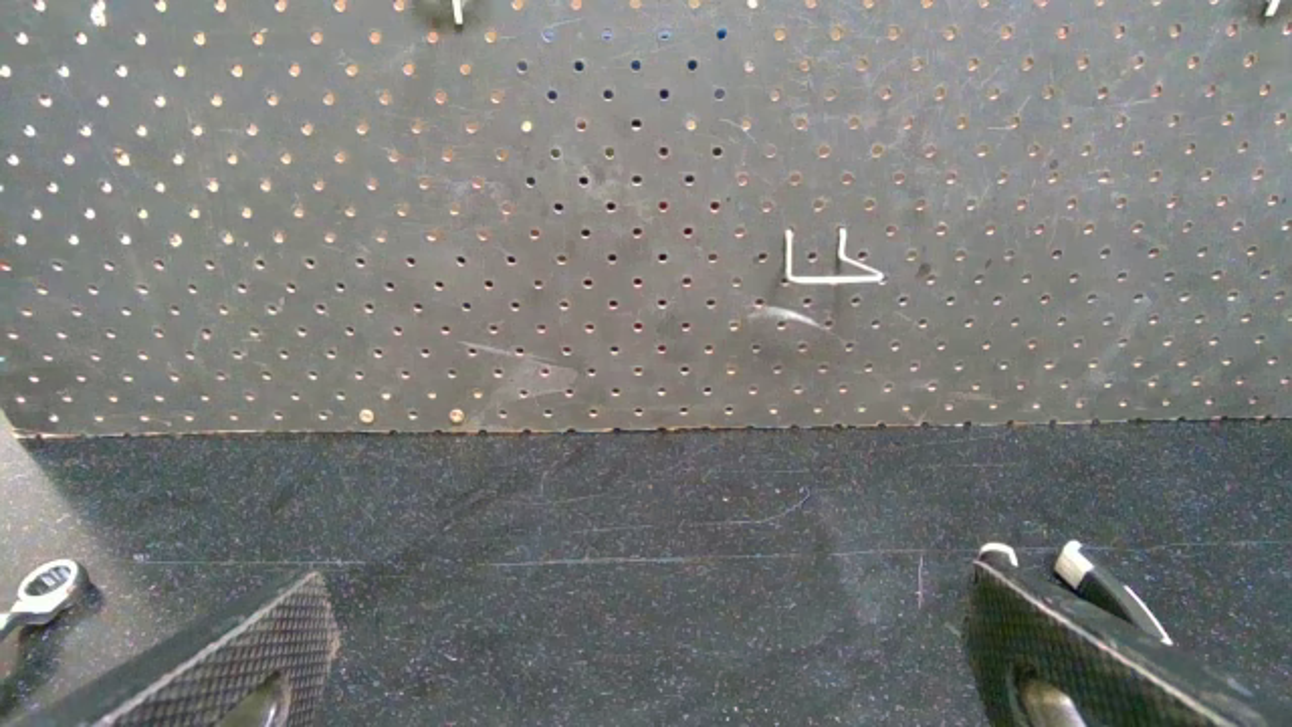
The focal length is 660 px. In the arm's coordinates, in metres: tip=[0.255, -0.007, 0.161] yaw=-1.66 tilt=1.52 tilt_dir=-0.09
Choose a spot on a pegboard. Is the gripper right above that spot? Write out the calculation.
Pegboard: pixel (374, 219)
Going straight down, the gripper lands: below the image
Offset right in the image ≈ -0.146 m
Offset up in the image ≈ 0.246 m
Image right, in the arm's axes = (cos(yaw), sin(yaw)) = (cos(-1.66), sin(-1.66)) = (-0.089, -0.996)
Image up, in the arm's axes = (-sin(yaw), cos(yaw)) = (0.996, -0.089)
Move = offset right × image right + offset up × image up = -0.146 × (-0.089, -0.996) + 0.246 × (0.996, -0.089) = (0.258, 0.124) m
Target = tip + move = (0.255, -0.007) + (0.258, 0.124) = (0.513, 0.117) m
Length of the move = √(0.258² + 0.124²) = 0.286 m
Lined up (within 0.02 m)? 0.286 ≥ 0.02, so no
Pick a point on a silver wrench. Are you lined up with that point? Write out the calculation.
Silver wrench: pixel (51, 588)
Going straight down, the gripper lands: below the image
Offset right in the image ≈ -0.265 m
Offset up in the image ≈ 0.119 m
Image right, in the arm's axes = (cos(yaw), sin(yaw)) = (cos(-1.66), sin(-1.66)) = (-0.089, -0.996)
Image up, in the arm's axes = (-sin(yaw), cos(yaw)) = (0.996, -0.089)
Move = offset right × image right + offset up × image up = -0.265 × (-0.089, -0.996) + 0.119 × (0.996, -0.089) = (0.142, 0.253) m
Target = tip + move = (0.255, -0.007) + (0.142, 0.253) = (0.397, 0.246) m
Length of the move = √(0.142² + 0.253²) = 0.290 m
Lined up (within 0.02 m)? 0.290 ≥ 0.02, so no
